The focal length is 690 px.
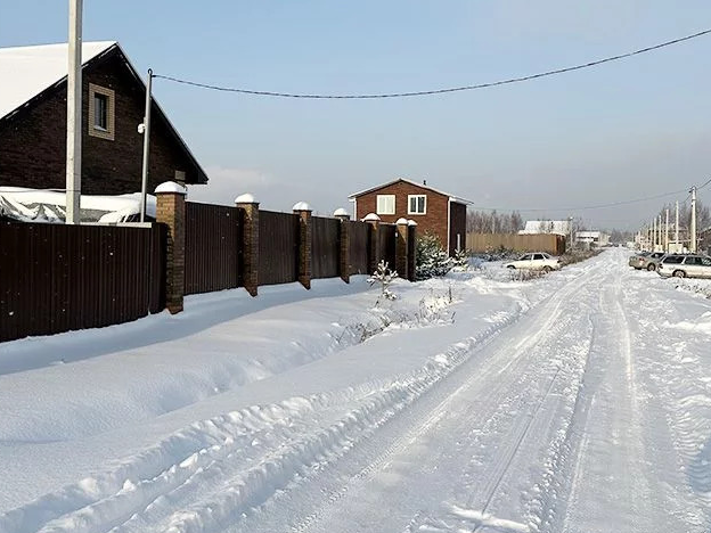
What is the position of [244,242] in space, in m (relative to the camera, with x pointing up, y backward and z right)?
(0.56, -15.34, -2.49)

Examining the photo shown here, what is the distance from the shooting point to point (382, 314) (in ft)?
51.3

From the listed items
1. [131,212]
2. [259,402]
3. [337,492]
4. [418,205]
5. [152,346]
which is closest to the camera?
[337,492]

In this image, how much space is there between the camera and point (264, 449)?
584 centimetres

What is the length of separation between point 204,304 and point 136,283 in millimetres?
2070

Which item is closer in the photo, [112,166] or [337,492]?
[337,492]

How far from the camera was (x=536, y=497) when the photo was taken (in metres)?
5.01

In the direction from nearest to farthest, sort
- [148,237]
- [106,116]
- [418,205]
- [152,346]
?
[152,346] < [148,237] < [106,116] < [418,205]

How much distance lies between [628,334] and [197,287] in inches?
346

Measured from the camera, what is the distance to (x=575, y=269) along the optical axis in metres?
49.8

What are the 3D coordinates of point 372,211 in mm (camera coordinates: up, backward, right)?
(4123, -50855, 1215)

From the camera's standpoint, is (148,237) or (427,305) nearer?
(148,237)

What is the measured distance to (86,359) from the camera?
29.4ft

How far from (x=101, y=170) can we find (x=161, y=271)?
9.99 m

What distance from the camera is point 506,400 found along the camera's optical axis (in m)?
8.00

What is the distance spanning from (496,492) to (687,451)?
2.28 meters

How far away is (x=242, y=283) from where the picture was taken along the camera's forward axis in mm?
15478

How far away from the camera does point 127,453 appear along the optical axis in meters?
5.44

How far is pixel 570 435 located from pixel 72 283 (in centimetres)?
731

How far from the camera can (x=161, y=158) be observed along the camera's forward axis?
23.8m

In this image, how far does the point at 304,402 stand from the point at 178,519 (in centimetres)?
303

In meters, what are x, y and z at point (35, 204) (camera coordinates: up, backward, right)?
(1.51, -16.47, -7.73)

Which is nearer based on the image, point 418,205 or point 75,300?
point 75,300
